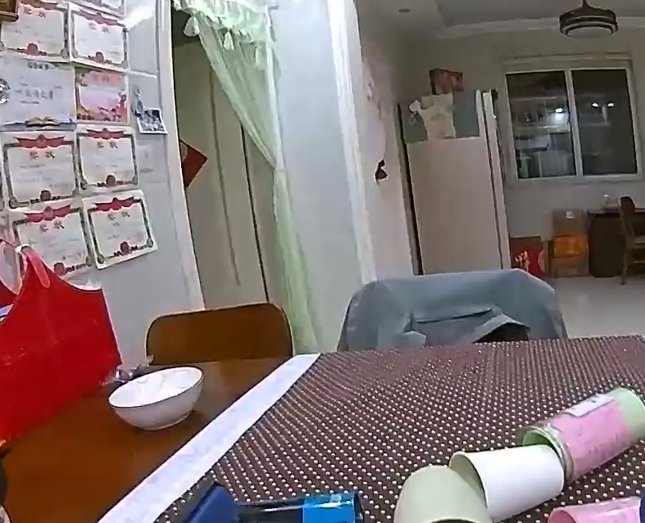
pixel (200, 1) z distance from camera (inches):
74.4
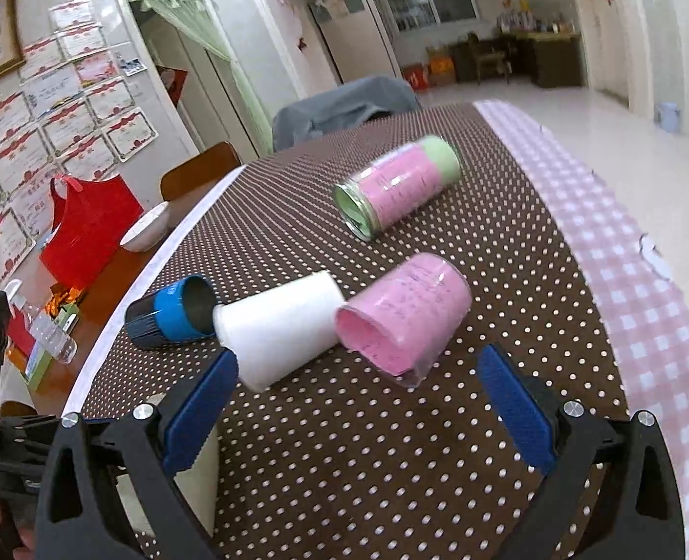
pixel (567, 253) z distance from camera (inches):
7.8
